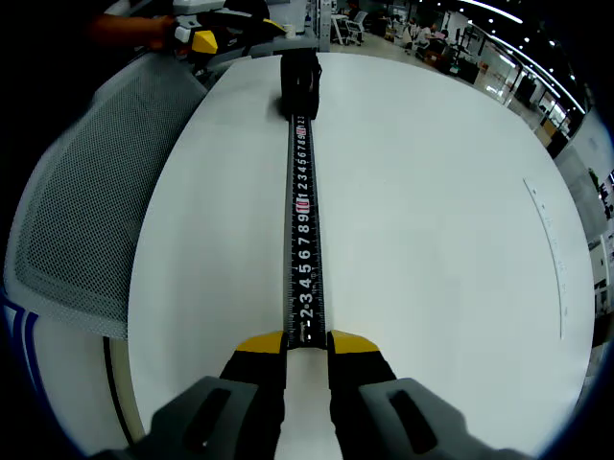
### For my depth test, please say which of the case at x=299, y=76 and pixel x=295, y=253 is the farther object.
the case at x=299, y=76

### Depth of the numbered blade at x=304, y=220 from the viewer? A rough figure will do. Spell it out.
one hundred fifty-five millimetres

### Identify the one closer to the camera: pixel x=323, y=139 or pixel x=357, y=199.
pixel x=357, y=199

